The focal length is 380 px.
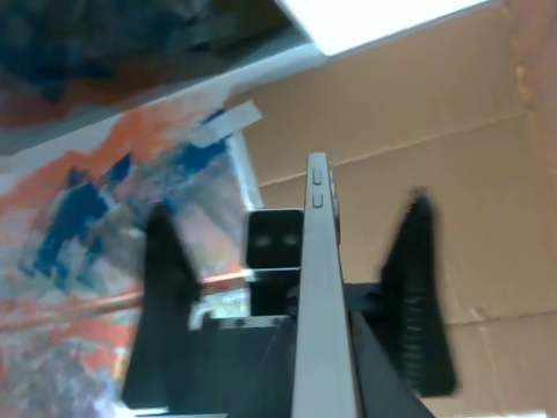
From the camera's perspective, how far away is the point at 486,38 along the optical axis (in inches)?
26.03

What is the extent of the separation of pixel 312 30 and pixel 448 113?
299 millimetres

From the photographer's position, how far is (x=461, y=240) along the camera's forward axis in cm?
71.7

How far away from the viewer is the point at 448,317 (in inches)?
29.07

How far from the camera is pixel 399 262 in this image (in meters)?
0.151

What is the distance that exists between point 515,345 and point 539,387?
0.309 feet

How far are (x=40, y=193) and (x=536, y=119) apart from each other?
1118 mm

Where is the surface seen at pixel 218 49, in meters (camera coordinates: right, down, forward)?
(-0.119, -0.323, 0.770)

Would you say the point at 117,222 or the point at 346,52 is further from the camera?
the point at 117,222

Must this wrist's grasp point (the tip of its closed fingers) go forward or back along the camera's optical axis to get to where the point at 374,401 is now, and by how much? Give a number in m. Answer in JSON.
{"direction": "back", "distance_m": 0.035}

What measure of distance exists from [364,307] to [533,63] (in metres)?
0.661

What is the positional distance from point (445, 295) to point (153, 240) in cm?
71.8

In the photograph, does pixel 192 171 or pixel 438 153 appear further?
pixel 192 171

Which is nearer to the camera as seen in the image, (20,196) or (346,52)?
(346,52)

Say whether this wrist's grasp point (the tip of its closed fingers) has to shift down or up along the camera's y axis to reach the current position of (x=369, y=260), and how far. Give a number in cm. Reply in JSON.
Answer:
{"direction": "down", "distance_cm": 7.3}

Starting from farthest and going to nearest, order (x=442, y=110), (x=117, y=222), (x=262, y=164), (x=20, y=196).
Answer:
(x=20, y=196), (x=117, y=222), (x=262, y=164), (x=442, y=110)

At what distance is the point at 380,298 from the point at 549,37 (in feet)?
1.909

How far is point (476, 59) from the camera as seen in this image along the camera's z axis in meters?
0.671

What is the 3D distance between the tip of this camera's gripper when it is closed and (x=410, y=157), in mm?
695

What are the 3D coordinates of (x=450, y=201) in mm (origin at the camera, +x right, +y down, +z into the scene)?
(340, -15, 714)

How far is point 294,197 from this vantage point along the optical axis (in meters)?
0.805

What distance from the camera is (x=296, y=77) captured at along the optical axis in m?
0.775

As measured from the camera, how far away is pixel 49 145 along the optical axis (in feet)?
3.144

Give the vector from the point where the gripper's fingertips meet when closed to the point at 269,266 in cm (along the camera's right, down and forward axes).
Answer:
(-1.3, -0.1, 12.5)

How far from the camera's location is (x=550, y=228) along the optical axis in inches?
26.19

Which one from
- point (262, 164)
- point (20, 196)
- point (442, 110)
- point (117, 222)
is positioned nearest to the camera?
point (442, 110)

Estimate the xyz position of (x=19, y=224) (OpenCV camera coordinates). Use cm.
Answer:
(-65.2, 3.9, 100.4)
